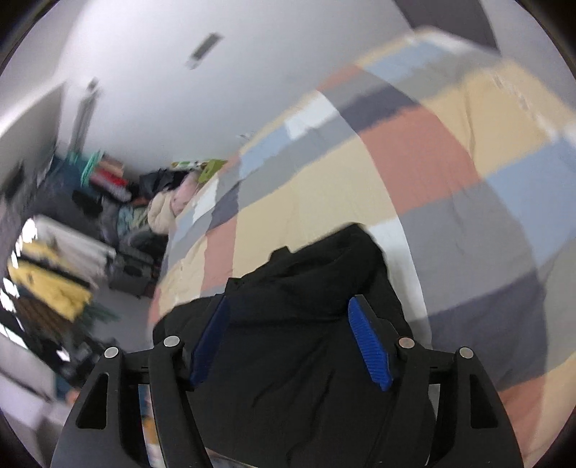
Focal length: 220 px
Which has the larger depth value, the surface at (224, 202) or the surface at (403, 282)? surface at (224, 202)
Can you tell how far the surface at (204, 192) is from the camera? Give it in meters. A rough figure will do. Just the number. 1.06
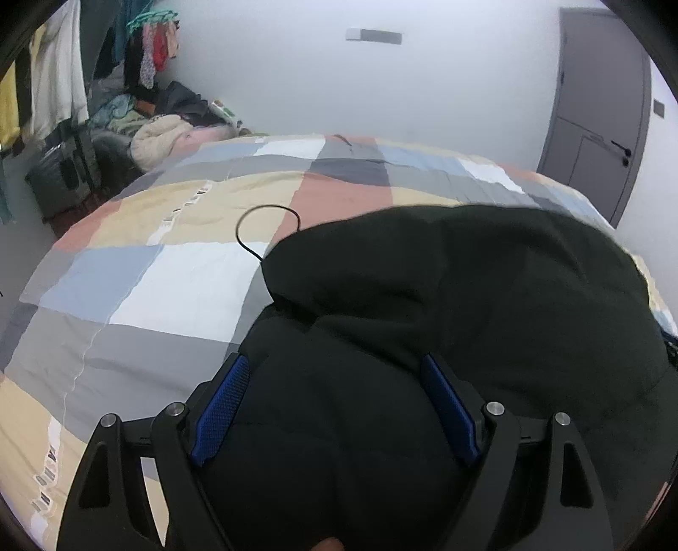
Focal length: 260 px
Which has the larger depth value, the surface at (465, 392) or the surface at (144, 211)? surface at (144, 211)
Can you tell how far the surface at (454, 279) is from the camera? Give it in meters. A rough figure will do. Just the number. 0.12
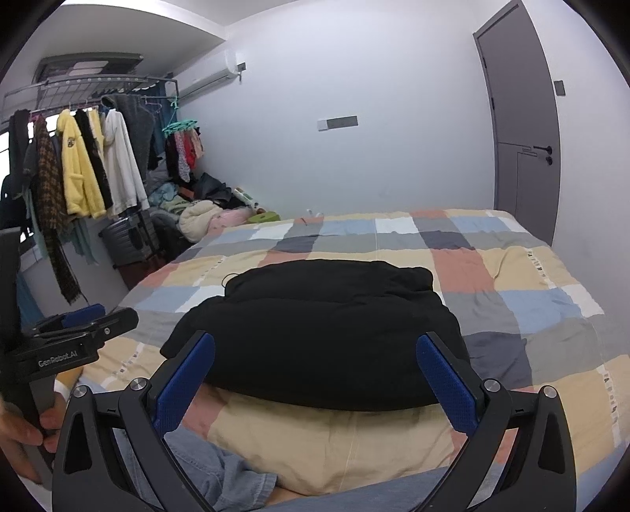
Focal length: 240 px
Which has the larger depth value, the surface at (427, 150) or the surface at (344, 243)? surface at (427, 150)
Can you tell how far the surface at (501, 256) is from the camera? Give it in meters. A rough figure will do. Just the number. 0.63
